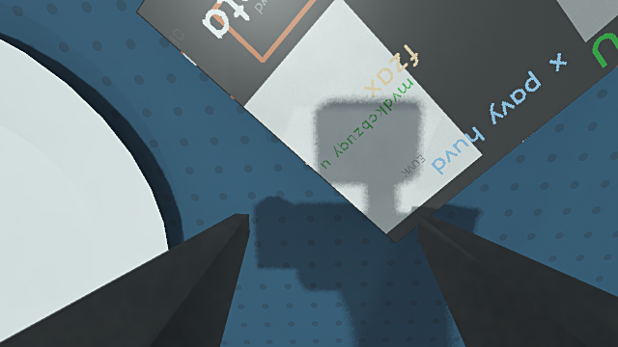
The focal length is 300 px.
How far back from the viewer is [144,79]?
14.5 centimetres

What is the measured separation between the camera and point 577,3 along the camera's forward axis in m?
0.110

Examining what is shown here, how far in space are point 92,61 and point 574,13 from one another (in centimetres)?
20.5

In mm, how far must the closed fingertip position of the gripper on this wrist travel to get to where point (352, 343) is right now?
130

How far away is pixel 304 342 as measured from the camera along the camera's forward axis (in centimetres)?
20.6

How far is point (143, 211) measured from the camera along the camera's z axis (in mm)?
155

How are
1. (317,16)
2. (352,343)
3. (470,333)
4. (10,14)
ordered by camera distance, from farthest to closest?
(352,343), (10,14), (317,16), (470,333)

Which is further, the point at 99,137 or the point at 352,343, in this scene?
the point at 352,343

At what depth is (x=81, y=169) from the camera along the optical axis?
0.152 metres

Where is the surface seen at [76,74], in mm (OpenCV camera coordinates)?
(-113, -48, 145)

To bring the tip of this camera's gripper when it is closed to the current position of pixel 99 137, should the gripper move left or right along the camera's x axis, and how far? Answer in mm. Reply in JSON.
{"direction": "left", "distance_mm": 109}

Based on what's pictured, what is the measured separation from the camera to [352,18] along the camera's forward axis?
113 millimetres

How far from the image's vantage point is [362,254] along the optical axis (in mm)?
179

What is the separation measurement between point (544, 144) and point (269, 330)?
198 mm

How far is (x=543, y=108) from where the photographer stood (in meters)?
0.123

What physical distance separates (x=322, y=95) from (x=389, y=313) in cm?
15.2

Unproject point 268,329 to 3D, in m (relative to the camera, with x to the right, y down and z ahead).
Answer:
(-0.027, 0.106, 0.202)

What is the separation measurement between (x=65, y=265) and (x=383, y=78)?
0.211 m

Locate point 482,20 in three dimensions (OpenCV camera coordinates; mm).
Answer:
(65, -58, 112)

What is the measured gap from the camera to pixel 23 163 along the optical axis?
15.7 centimetres

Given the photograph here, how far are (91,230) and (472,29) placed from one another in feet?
0.707

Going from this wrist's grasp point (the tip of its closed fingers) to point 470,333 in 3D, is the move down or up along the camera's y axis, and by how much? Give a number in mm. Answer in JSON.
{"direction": "down", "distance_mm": 23}

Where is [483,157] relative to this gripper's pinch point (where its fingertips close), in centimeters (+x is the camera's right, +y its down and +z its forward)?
(6.7, -2.8, 1.0)

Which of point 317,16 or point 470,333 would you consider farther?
point 317,16

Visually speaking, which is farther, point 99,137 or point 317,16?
point 99,137

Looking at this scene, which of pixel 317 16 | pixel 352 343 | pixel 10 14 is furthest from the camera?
pixel 352 343

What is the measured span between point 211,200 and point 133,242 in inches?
1.88
